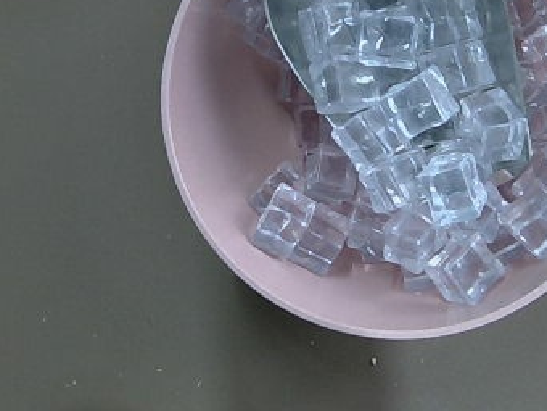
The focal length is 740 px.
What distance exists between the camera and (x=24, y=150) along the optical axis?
448 millimetres

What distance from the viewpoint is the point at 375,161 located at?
31.6cm

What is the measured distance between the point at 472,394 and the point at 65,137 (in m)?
0.27

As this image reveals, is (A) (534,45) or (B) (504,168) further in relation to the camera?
(A) (534,45)

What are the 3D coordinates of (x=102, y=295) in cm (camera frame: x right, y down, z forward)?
(-9.6, 5.0, 43.9)

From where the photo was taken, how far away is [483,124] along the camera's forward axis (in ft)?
0.98

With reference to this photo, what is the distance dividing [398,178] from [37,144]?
23.1 cm

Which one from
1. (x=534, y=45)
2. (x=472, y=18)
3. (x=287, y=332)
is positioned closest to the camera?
(x=472, y=18)

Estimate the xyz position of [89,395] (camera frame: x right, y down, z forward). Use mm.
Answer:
(-103, 106, 443)

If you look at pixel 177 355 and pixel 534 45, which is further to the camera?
pixel 177 355

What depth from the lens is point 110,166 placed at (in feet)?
1.43

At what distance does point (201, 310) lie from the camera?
42.6cm

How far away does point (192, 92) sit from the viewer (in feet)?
1.11

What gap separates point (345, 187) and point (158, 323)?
0.15 m

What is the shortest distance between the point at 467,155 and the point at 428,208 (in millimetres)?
27

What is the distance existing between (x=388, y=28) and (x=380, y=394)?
0.20 m

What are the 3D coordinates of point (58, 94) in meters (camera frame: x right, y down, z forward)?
(-0.123, -0.064, 0.442)

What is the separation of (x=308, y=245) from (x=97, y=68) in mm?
177

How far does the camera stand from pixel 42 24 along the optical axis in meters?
0.44

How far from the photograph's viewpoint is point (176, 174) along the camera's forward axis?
323 mm

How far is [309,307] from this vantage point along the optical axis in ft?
1.04

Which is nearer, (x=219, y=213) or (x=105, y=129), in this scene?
(x=219, y=213)

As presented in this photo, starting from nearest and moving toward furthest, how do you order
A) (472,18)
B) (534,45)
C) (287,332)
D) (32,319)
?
(472,18) → (534,45) → (287,332) → (32,319)
